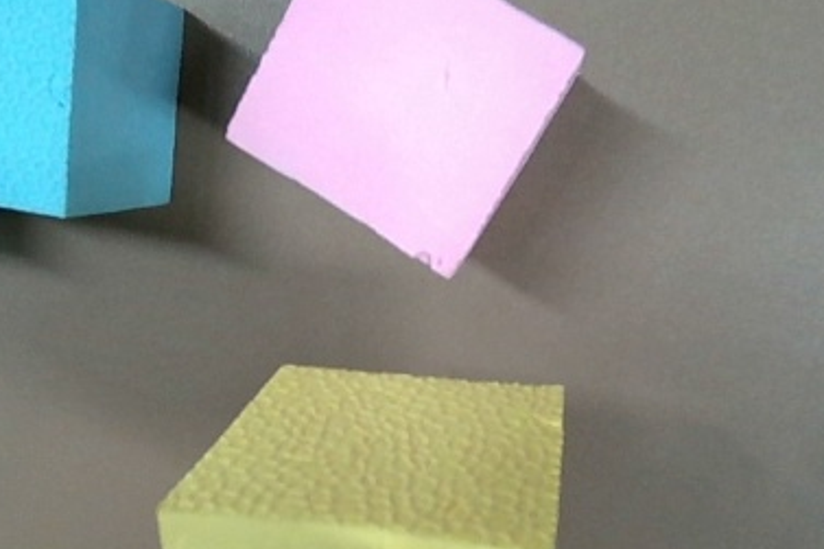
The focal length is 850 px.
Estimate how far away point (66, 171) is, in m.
0.20
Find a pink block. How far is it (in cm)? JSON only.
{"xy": [403, 97], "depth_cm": 19.3}
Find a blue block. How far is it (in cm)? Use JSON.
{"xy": [14, 77], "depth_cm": 20.1}
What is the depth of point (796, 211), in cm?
24.5
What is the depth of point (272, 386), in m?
0.17
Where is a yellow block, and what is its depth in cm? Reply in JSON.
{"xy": [359, 541], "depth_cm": 12.3}
